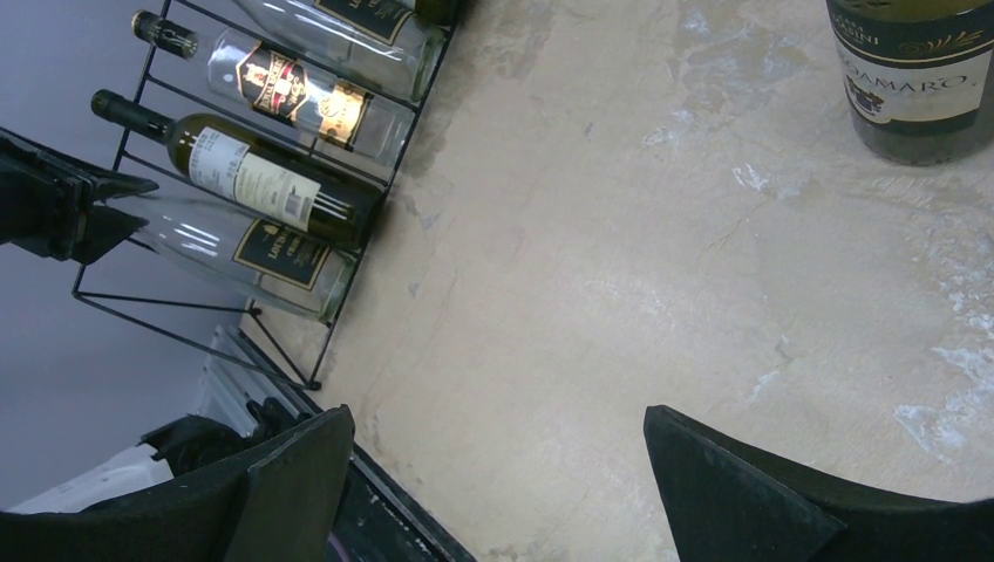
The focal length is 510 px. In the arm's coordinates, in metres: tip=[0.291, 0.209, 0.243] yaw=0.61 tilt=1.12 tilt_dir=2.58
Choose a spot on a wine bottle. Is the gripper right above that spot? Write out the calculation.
Wine bottle: pixel (271, 178)
Spot straight below the gripper: (726, 412)
Error right in the picture ≈ -0.371 m
Error up in the picture ≈ 0.227 m
Picture right, in the arm's axes = (cos(yaw), sin(yaw)) = (cos(0.61), sin(0.61)) = (0.820, 0.573)
Picture up, in the arm's axes = (-sin(yaw), cos(yaw)) = (-0.573, 0.820)
Move = error right × picture right + error up × picture up = -0.371 × (0.820, 0.573) + 0.227 × (-0.573, 0.820) = (-0.434, -0.026) m
Goal = tip + move = (0.291, 0.209) + (-0.434, -0.026) = (-0.143, 0.183) m
Distance to move = √((-0.434)² + (-0.026)²) = 0.435 m
Lined up (within 0.02 m)? 0.435 ≥ 0.02, so no
